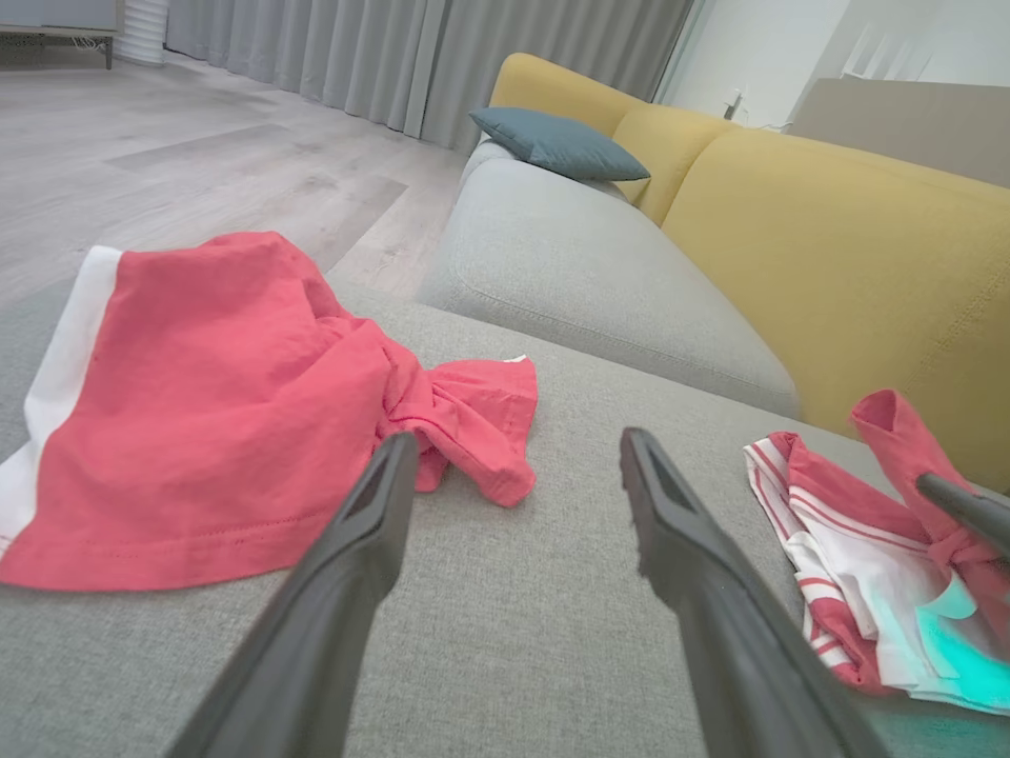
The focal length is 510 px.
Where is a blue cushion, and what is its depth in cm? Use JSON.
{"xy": [554, 143], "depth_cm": 157.9}
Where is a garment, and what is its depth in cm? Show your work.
Position in the image: (218, 398)
Edges: (27, 428), (535, 378)
Span in pixels = sqrt((535 - 27)^2 + (428 - 378)^2) = 510 px
Actual span: about 25.0 cm
Depth = focal length * actual span / span in pixels = 510 * 25.0 / 510 = 25.0 cm
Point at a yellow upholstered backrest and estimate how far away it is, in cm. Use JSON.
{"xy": [920, 282], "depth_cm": 64.9}
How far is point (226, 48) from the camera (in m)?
3.142
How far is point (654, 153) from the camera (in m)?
1.839
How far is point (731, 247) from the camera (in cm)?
114.3
